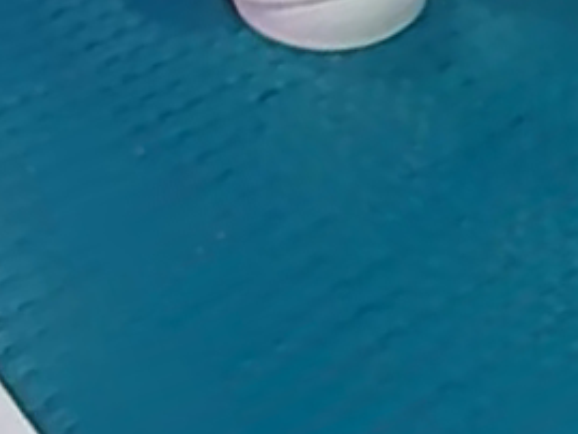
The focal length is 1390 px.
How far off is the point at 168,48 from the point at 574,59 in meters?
0.232

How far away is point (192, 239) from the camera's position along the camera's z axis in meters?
0.717

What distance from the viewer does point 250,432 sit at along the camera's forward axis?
63.2 centimetres

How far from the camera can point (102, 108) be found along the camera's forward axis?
0.785 metres

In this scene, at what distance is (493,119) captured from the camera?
0.779 meters

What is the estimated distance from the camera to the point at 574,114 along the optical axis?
78.4 centimetres

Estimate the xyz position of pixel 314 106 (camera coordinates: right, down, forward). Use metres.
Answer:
(0.014, -0.062, 0.787)

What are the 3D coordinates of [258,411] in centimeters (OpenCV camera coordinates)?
(-1.4, 9.0, 64.0)

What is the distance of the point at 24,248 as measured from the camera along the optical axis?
0.712 m

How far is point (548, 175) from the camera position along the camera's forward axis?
2.457ft

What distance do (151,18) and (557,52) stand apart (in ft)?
0.777

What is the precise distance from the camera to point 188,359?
659 millimetres

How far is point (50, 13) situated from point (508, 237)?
31.7cm

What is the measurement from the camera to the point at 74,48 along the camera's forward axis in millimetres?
821

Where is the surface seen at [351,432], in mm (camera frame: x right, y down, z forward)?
(28, 98, 630)
